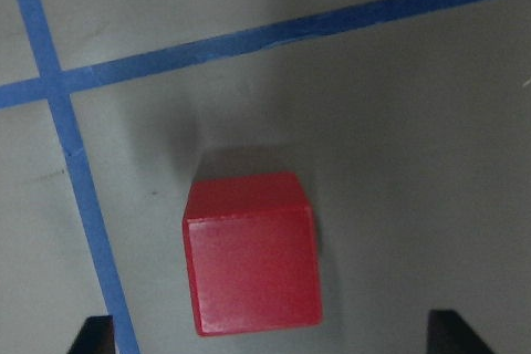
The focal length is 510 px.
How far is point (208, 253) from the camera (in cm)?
19.0
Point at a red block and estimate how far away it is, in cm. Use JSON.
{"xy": [248, 226], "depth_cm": 18.9}
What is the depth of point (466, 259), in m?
0.243
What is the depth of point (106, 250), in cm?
24.1
